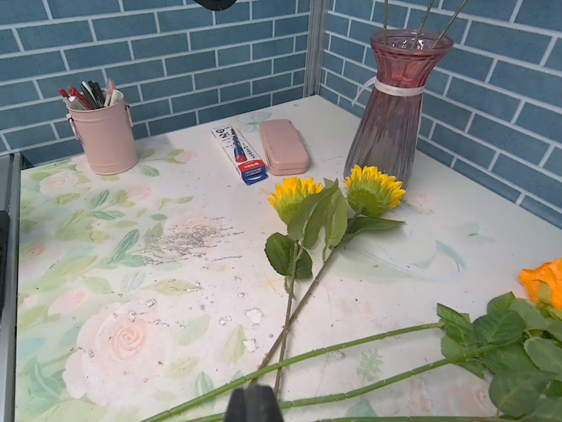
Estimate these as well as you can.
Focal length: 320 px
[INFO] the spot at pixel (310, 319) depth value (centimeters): 37.8
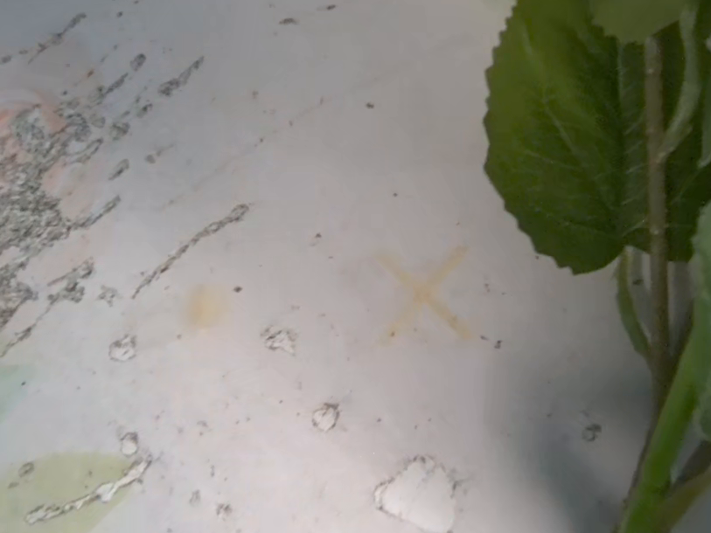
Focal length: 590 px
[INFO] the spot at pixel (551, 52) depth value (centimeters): 12.6
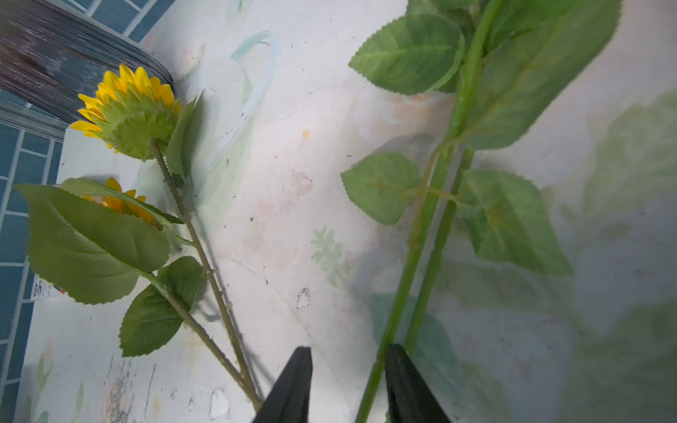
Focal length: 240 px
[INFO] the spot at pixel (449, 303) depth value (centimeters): 10.9
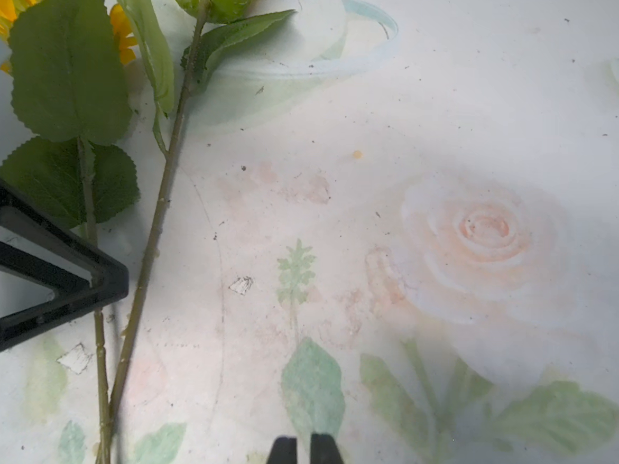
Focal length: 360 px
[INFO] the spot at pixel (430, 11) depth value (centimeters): 28.7
